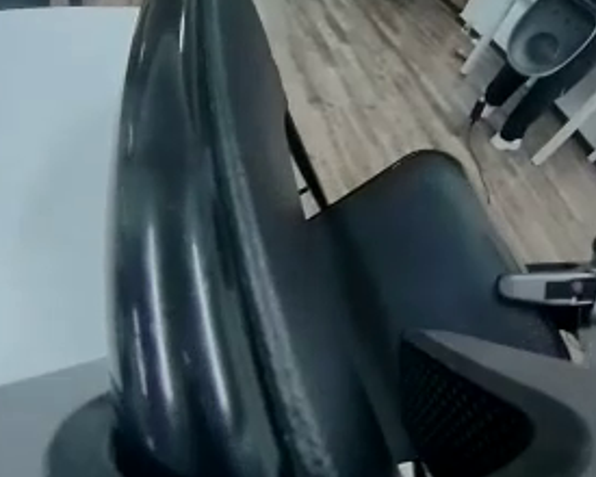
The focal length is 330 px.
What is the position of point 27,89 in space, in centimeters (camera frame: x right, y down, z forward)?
(-25.6, -12.5, 23.8)

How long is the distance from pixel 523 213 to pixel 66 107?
1.836m

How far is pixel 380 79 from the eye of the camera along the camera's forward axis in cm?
174.3

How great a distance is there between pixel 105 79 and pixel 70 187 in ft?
0.404

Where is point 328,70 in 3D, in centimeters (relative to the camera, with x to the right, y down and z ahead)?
(16.4, -93.2, 165.3)

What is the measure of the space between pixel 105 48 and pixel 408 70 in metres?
2.087

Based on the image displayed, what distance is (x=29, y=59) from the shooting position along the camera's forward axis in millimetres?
251

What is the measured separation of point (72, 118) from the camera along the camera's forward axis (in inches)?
9.42

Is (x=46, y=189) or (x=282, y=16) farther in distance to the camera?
(x=282, y=16)

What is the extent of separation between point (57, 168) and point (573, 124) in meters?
2.226

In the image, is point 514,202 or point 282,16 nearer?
point 514,202

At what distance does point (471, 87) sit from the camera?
2.016 m

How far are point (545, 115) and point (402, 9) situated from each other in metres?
1.657

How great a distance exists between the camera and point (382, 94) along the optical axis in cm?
167.2

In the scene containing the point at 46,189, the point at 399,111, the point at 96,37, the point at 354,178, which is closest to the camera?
the point at 46,189

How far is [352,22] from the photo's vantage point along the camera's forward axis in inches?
81.61

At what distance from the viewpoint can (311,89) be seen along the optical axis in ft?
4.998

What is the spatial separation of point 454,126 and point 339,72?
74.3cm

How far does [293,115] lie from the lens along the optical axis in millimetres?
1400

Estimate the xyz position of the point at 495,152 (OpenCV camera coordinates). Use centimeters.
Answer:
(115.6, -46.9, 167.2)

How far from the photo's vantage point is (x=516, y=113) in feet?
4.859

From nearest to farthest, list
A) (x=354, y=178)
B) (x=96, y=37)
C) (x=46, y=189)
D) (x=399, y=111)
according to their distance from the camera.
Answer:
1. (x=46, y=189)
2. (x=96, y=37)
3. (x=354, y=178)
4. (x=399, y=111)

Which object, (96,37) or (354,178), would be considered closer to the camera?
(96,37)
